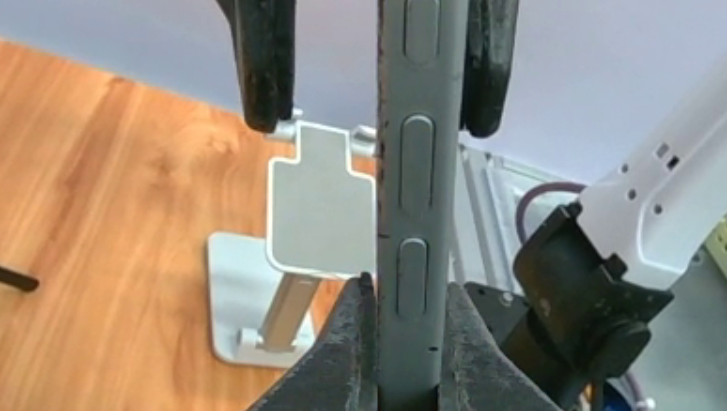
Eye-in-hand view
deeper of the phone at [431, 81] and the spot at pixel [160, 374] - the spot at pixel [160, 374]
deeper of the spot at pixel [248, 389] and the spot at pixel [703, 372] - the spot at pixel [703, 372]
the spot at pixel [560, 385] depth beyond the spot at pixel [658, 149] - 2.7 inches
